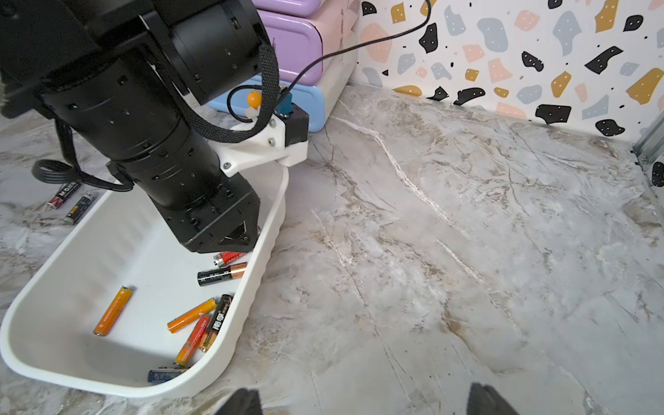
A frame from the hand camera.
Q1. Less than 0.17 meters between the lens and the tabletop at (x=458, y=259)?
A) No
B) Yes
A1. A)

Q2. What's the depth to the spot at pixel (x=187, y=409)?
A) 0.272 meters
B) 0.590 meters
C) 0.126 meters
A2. A)

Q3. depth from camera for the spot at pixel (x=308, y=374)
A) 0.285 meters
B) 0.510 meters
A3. A)

